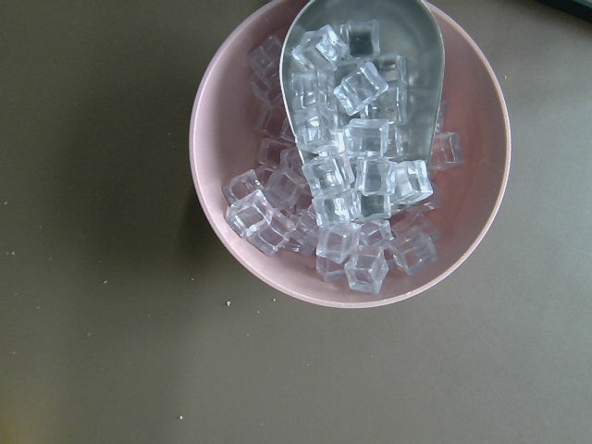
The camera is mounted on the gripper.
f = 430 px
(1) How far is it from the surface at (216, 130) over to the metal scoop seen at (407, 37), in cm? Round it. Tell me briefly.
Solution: The distance from the surface at (216, 130) to the metal scoop seen at (407, 37) is 13 cm.
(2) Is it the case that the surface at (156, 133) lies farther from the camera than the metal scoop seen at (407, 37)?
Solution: yes
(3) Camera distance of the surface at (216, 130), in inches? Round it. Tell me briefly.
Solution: In this image, the depth of the surface at (216, 130) is roughly 11 in.
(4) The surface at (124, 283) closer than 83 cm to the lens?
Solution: yes
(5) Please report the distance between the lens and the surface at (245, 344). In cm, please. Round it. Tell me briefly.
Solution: In camera coordinates, the surface at (245, 344) has a depth of 35 cm.
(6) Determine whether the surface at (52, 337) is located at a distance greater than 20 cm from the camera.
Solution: yes
